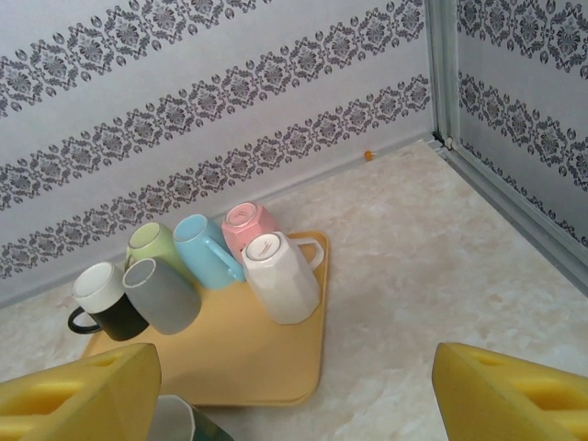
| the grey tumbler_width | 74 millimetres |
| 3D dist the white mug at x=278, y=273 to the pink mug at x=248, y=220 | 97 millimetres |
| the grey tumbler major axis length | 117 millimetres |
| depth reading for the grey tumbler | 493 millimetres |
